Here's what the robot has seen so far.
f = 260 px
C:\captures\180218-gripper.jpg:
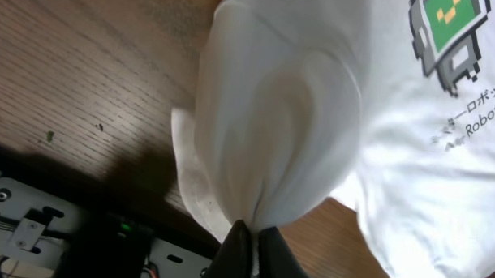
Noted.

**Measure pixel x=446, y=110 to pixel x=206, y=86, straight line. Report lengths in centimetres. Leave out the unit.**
27.3

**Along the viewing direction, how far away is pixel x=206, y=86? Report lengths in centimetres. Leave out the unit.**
23.2

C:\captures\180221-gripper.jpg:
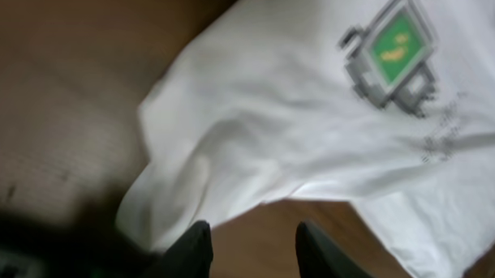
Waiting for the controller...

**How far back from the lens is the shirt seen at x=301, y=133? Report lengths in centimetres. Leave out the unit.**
28.2

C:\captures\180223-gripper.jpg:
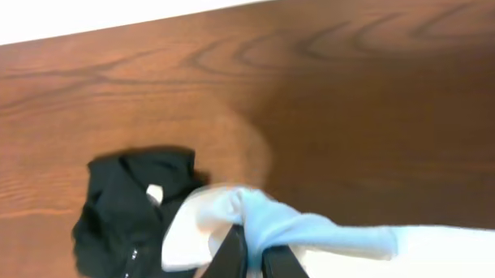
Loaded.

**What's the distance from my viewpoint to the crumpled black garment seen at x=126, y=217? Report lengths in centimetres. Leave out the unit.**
41.8

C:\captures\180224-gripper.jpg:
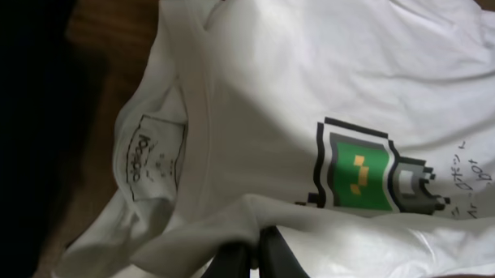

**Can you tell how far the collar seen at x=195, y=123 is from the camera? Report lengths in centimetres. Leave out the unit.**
18.4

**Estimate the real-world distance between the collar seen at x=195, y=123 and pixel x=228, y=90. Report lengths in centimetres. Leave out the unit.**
3.6

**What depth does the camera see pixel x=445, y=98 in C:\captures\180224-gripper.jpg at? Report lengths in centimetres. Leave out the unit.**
27.3

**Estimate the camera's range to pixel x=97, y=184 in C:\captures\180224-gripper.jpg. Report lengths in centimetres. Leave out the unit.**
16.5

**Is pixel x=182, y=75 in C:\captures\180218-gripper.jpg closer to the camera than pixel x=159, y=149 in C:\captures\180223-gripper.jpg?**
Yep

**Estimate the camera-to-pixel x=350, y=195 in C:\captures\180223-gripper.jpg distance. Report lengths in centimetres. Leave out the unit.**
40.7

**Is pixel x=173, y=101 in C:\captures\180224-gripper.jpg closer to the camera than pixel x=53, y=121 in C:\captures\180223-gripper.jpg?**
Yep

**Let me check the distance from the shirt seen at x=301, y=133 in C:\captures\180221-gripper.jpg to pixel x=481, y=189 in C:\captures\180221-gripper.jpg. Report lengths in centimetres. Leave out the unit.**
33.8

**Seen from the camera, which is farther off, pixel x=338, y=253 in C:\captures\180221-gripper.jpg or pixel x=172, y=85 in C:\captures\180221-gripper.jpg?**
pixel x=172, y=85 in C:\captures\180221-gripper.jpg

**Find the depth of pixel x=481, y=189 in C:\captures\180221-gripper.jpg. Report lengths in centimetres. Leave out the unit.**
39.8

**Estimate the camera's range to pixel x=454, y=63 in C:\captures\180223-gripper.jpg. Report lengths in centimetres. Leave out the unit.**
41.3

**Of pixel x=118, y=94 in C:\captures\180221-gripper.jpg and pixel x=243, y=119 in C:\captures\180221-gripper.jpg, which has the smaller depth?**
pixel x=118, y=94 in C:\captures\180221-gripper.jpg

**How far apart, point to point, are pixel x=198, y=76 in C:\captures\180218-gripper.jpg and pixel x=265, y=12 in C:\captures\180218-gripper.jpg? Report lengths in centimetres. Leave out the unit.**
7.8

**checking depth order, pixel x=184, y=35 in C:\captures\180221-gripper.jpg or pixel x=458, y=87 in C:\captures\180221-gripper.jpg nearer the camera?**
pixel x=184, y=35 in C:\captures\180221-gripper.jpg

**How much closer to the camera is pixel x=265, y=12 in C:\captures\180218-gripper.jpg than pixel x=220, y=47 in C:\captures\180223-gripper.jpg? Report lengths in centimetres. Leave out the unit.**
25.8

